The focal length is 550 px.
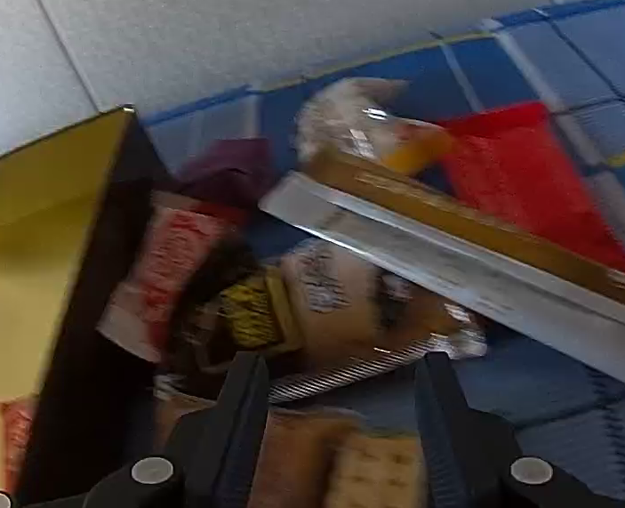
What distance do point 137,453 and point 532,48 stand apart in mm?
311

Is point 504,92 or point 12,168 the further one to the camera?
point 12,168

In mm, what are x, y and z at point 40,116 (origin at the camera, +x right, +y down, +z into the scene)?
(-244, -117, 432)

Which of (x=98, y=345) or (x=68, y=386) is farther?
(x=98, y=345)

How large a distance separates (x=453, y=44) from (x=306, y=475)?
291 mm

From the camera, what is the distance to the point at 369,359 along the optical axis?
0.606ft

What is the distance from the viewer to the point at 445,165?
23.5cm

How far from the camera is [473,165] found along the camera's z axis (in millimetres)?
230

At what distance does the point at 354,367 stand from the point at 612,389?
0.088m

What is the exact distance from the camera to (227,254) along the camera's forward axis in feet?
0.703

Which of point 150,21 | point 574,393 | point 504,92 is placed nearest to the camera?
point 574,393

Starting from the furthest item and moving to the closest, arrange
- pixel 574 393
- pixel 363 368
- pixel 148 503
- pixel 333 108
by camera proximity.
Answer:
pixel 333 108 → pixel 363 368 → pixel 574 393 → pixel 148 503

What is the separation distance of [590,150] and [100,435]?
0.800 feet

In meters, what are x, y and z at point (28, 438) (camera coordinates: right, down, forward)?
(-0.088, 0.058, 0.146)

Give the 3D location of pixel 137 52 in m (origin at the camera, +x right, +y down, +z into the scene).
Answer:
(-0.142, -0.158, 0.401)

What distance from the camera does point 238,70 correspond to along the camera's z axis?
418mm

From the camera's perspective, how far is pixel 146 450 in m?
0.195

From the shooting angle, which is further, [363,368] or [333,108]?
[333,108]

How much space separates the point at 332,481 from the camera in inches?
5.86

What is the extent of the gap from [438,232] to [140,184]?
0.163 meters

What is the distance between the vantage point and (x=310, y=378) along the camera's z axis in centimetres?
18.8

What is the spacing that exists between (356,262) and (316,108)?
103 millimetres

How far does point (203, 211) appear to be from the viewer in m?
0.260
